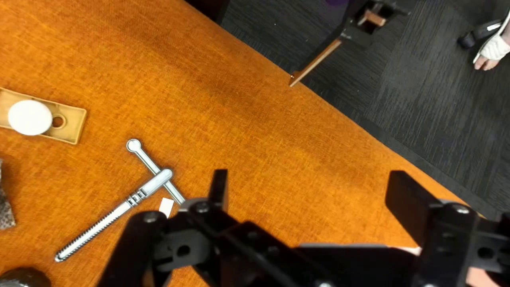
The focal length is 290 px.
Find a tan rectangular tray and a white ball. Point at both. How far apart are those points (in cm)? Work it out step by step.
Tan rectangular tray: at (71, 114), depth ≈ 35.3 cm
White ball: at (30, 118), depth ≈ 32.5 cm
Gap in the image plane ≈ 2.9 cm
Depth gap = 35.3 - 32.5 = 2.8 cm
Total distance = √(gap in the image plane² + depth gap²) = √(2.9² + 2.8²) = 4.0 cm
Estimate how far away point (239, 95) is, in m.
0.40
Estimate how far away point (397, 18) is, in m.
1.07
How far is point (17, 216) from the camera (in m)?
0.33
